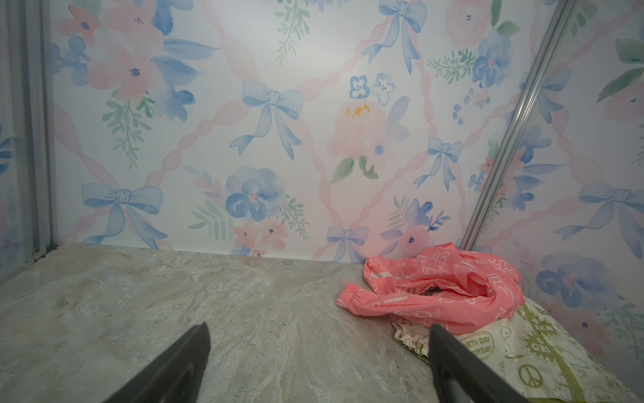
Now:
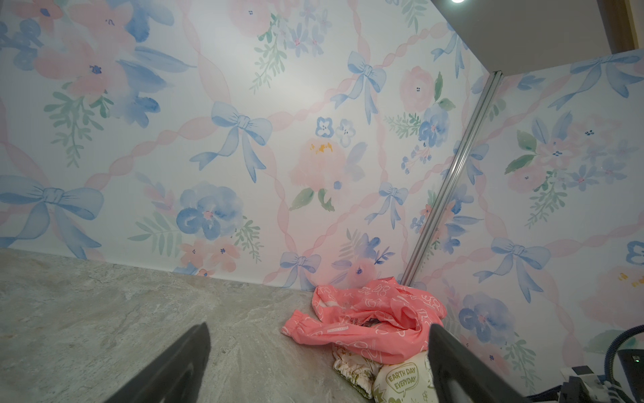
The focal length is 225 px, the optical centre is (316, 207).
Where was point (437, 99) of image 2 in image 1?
[494, 24]
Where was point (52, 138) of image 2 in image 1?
[113, 144]
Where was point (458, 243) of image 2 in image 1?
[531, 197]
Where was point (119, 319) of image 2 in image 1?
[191, 298]
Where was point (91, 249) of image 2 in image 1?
[160, 239]
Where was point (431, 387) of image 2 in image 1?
[510, 358]
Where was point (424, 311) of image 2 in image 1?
[495, 276]
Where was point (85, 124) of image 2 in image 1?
[136, 127]
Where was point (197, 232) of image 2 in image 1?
[245, 215]
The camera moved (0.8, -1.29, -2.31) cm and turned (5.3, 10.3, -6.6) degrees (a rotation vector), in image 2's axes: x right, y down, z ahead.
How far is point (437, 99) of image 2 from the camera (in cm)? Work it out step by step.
In image 1: (494, 24)
Lens distortion: small, but non-square pixels can throw off triangulation
Depth by eye ≈ 80.4 cm
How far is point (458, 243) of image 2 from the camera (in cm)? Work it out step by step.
In image 1: (531, 197)
Lens distortion: small
Without the rotation = (531, 197) rotated by (-5.3, -10.3, 6.6) degrees = (464, 237)
Disparity in x = 464 - 458 = 6 px, too small to triangulate
Depth by eye ≈ 84.7 cm
